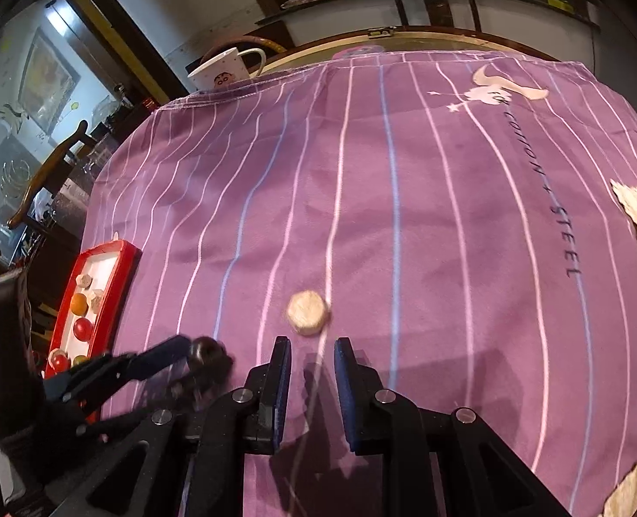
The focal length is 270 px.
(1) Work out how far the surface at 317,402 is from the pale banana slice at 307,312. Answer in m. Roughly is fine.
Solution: ~0.05 m
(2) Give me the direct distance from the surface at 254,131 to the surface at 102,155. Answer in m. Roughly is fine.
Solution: ~0.49 m
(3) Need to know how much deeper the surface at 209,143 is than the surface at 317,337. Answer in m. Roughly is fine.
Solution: ~0.20 m
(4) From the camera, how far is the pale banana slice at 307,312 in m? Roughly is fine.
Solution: ~0.15 m
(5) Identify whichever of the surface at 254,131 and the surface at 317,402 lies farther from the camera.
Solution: the surface at 254,131
